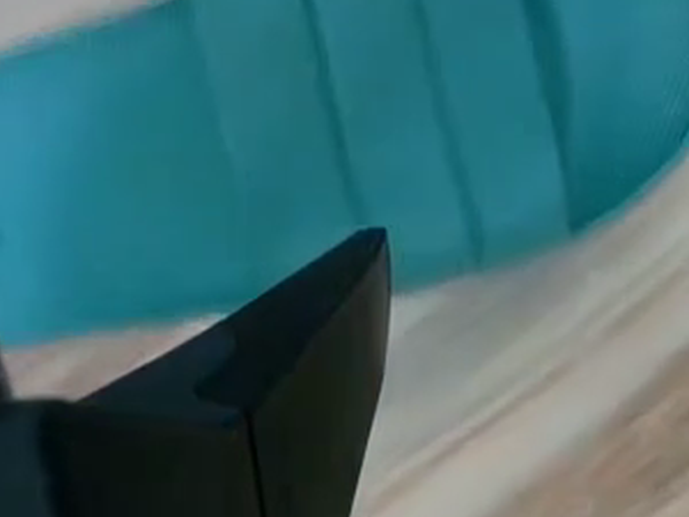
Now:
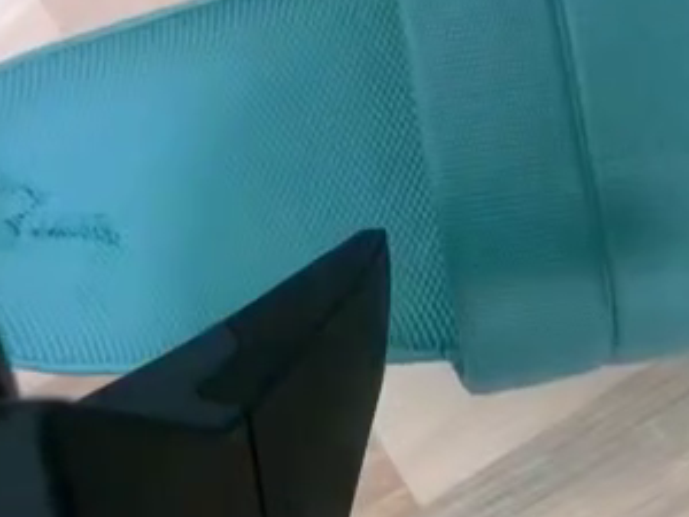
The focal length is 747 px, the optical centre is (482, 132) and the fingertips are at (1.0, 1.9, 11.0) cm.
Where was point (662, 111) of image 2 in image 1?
[401, 126]
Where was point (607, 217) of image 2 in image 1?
[366, 204]
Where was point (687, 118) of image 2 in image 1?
[419, 130]
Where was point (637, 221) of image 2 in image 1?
[386, 206]
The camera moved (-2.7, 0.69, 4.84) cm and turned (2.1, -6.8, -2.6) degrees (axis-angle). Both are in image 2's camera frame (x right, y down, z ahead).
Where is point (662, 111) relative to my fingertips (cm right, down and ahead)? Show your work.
Match in image 1: (401, 126)
Lens distortion: small
Without the rotation = (401, 126) rotated by (-2.1, 6.8, 2.6) degrees = (490, 152)
Shift in x = 490 − 662 = -172 px
Pixels from centre = 490 − 482 = 8 px
Depth = (focal length × move right − pixels from centre × move ahead) / shift = (747 × (-2.7) − 8 × 4.84) / (-172) = (-2016.9 − 38.72) / (-172) = -2055.62 / (-172) = 12.0 cm
Right of the camera = (x − centre x) × depth / focal length = (662 − 482) × 12.0 / 747 = 2.9 cm
Down from the camera = (y − centre y) × depth / focal length = (111 − 132) × 12.0 / 747 = -0.3 cm
From the fingertips = (right, down, depth) − fingertips = (2.9, -0.3, 12.0) − (1.0, 1.9, 11.0) = (1.9, -2.2, 1.0) cm
Would the fingertips close on that exact spot? no
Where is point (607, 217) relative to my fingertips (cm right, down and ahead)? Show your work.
Match in image 1: (366, 204)
Lens distortion: small
Without the rotation = (366, 204) rotated by (-2.1, 6.8, 2.6) degrees = (452, 227)
Shift in x = 452 − 607 = -155 px
Pixels from centre = 452 − 482 = -30 px
Depth = (focal length × move right − pixels from centre × move ahead) / shift = (747 × (-2.7) − (-30) × 4.84) / (-155) = (-2016.9 − (-145.2)) / (-155) = -1871.7 / (-155) = 12.1 cm
Right of the camera = (x − centre x) × depth / focal length = (607 − 482) × 12.1 / 747 = 2.0 cm
Down from the camera = (y − centre y) × depth / focal length = (217 − 132) × 12.1 / 747 = 1.4 cm
From the fingertips = (right, down, depth) − fingertips = (2.0, 1.4, 12.1) − (1.0, 1.9, 11.0) = (1.0, -0.5, 1.1) cm
Would the fingertips close on that exact spot? maybe
